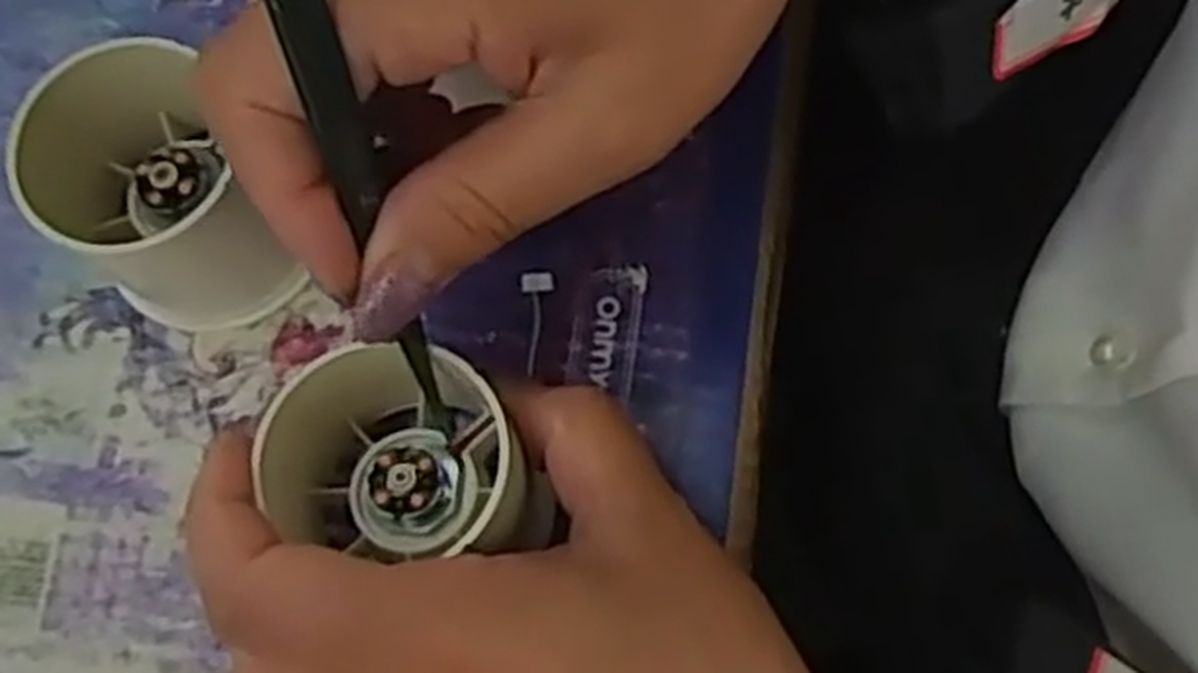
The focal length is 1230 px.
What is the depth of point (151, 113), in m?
0.263
